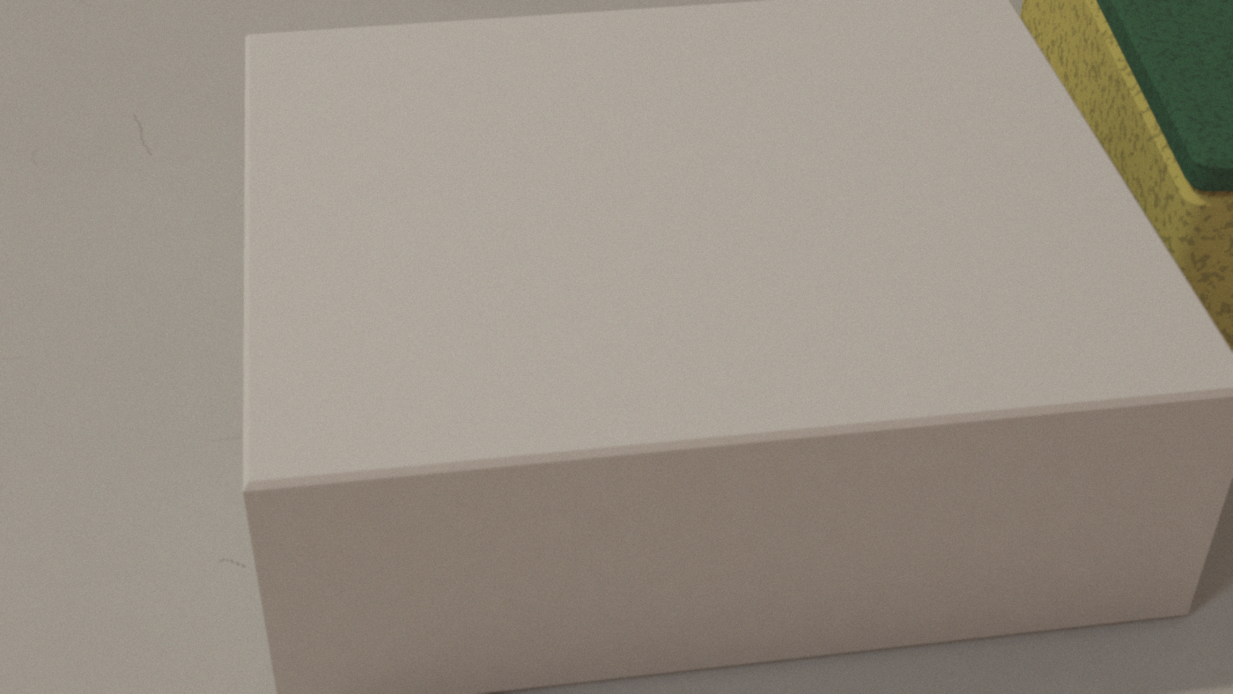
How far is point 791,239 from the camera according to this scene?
0.814ft

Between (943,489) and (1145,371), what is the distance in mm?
29

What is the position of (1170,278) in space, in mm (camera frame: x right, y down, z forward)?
(74, -9, 243)

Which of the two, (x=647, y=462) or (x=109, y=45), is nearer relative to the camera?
(x=647, y=462)

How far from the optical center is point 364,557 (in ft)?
0.724

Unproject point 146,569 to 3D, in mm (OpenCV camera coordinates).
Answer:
(-67, 32, 258)

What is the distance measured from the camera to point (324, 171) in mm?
259

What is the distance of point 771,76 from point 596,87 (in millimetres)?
27

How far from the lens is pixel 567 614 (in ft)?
0.765

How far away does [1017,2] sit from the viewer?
15.15 inches

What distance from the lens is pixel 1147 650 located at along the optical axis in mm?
249

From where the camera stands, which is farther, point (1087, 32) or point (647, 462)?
point (1087, 32)

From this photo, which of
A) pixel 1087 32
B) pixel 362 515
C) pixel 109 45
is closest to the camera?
pixel 362 515

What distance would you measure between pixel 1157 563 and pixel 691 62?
103mm

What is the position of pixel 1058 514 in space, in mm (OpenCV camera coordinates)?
(57, 22, 235)

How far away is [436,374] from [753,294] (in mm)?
44

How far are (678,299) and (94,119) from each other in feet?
0.516

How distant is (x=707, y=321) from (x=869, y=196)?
1.46 inches

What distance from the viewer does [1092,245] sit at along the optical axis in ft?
0.814

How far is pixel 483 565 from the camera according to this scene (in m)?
0.225

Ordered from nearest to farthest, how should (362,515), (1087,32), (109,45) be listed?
(362,515) → (1087,32) → (109,45)

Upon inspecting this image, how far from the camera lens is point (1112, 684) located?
0.244 metres
